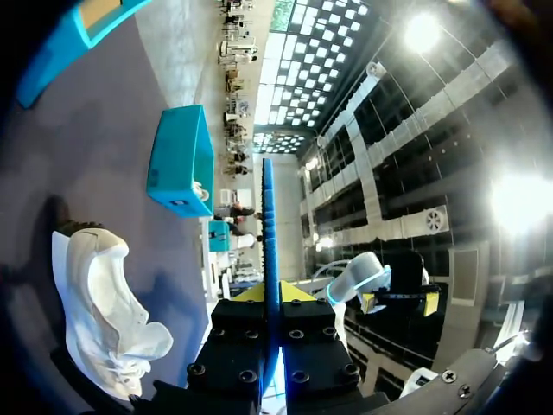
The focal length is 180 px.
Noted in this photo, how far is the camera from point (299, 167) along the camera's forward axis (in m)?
7.44

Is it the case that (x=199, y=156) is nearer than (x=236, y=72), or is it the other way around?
(x=199, y=156)

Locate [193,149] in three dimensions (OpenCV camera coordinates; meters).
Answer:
(-0.222, -0.170, 0.442)

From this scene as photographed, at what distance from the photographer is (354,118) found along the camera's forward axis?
4.84m

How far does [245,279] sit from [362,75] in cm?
713.6

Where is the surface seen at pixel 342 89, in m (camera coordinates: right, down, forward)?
(2.445, -4.408, 5.188)

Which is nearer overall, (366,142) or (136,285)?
(136,285)

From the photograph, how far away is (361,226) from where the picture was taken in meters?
5.06

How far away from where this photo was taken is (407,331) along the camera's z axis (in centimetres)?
292.5

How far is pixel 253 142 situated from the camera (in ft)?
22.57

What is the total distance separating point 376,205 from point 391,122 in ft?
7.59

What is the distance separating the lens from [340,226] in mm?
6110

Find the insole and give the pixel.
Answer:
(270, 225)

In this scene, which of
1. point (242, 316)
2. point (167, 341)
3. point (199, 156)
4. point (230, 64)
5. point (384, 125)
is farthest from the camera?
point (230, 64)

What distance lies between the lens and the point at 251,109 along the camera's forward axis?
6.10 metres

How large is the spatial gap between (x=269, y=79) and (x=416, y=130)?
185.63 inches

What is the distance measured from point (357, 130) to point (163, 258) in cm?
587.2

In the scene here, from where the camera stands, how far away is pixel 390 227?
13.065 feet
